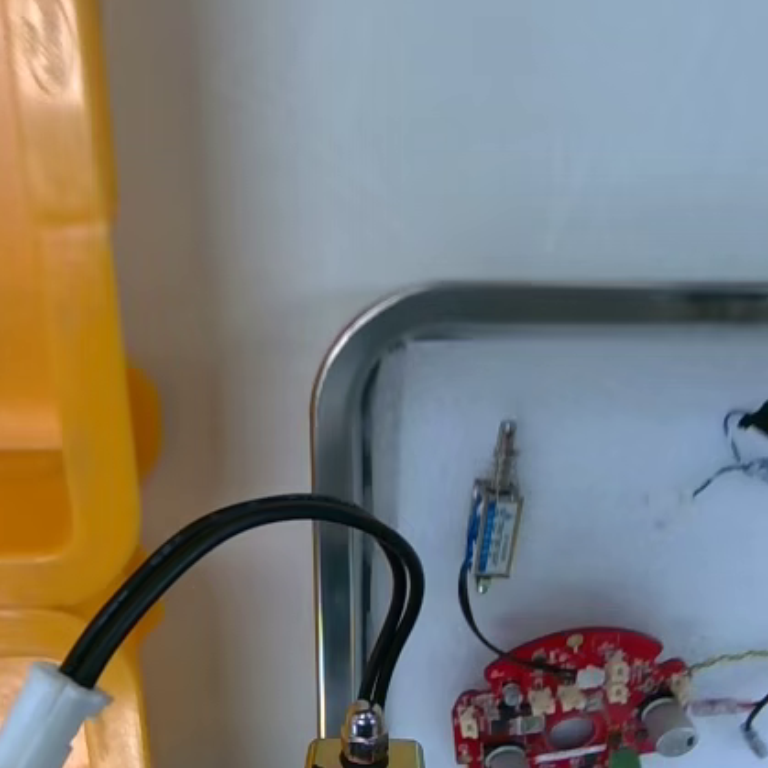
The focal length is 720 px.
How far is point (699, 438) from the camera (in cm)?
24.7
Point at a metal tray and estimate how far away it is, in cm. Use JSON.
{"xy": [340, 451], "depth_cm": 21.5}
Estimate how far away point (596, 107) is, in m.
0.212
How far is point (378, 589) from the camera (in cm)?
25.9
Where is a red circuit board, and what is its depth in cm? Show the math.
Position in the image: (572, 728)
Edges: (453, 727), (686, 694)
Span in the image = sqrt((686 - 453)^2 + (727 - 694)^2) = 235 px
Physical span: about 8.8 cm
Distance from the camera = focal length * physical span / span in the image = 720 * 8.8 / 235 = 27.0 cm
